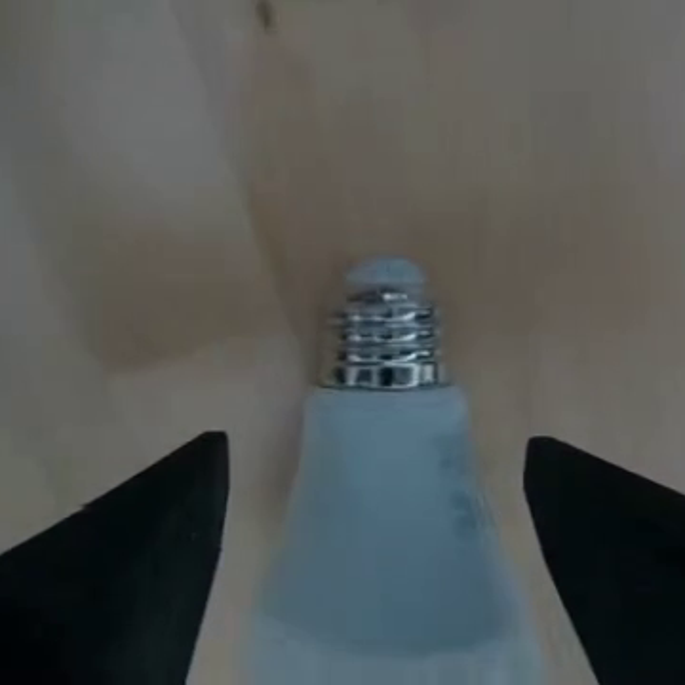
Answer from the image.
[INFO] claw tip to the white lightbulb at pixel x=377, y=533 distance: 1.6cm
